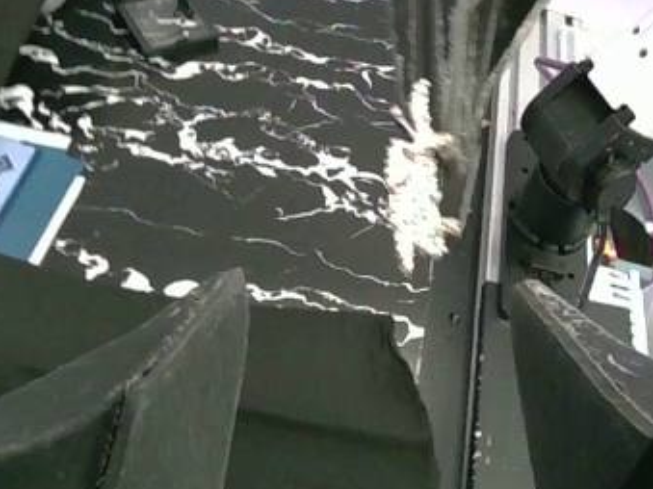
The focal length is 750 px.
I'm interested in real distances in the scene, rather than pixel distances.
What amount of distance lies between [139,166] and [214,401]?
18.85 inches

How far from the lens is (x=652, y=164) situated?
0.681m

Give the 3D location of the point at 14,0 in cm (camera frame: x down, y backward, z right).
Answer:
(-17.8, -55.6, -22.7)

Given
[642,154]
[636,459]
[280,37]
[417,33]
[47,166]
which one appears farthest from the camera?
[280,37]

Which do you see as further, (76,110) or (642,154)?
(76,110)

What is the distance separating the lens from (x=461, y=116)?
0.544ft

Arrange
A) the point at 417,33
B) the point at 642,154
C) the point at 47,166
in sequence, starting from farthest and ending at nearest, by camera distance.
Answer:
the point at 47,166 > the point at 642,154 > the point at 417,33

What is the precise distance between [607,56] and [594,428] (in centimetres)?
44.7

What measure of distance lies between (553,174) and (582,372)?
0.446 m

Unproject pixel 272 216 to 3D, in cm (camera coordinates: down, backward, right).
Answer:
(-2.2, -57.5, -4.0)

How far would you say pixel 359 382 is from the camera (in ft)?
1.617

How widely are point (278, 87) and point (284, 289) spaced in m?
0.207

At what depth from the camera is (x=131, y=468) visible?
8.8 cm

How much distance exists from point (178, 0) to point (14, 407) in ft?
2.171

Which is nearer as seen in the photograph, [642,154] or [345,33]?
[642,154]

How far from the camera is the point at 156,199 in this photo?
1.860ft

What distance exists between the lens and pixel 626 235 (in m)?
0.620

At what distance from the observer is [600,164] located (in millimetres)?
501

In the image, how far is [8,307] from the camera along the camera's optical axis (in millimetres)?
492

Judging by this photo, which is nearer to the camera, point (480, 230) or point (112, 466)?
point (112, 466)

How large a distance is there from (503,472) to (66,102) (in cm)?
42.9

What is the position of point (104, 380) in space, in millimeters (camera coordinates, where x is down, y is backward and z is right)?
(17, -97, -27)

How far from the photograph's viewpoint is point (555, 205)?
1.811 feet
